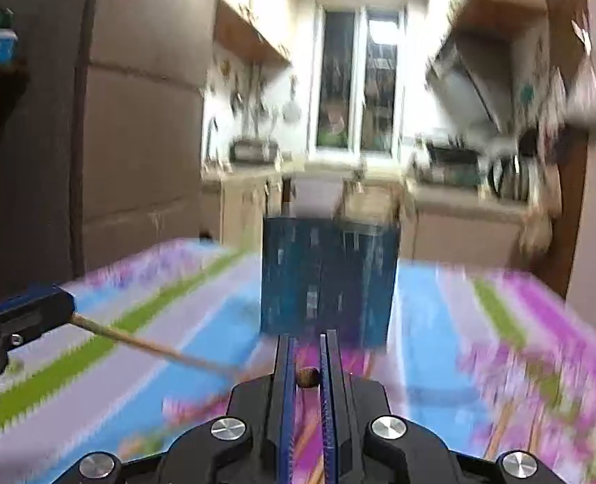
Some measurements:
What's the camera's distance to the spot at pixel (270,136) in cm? 355.7
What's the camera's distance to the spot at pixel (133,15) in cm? 88.2
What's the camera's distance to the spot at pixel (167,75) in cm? 108.5
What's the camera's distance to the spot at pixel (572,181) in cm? 127.5
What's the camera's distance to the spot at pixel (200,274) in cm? 68.9
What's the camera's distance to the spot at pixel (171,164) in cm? 118.2
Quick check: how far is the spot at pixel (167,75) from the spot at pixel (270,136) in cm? 251.3
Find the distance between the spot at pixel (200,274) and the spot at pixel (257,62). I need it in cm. 309.1
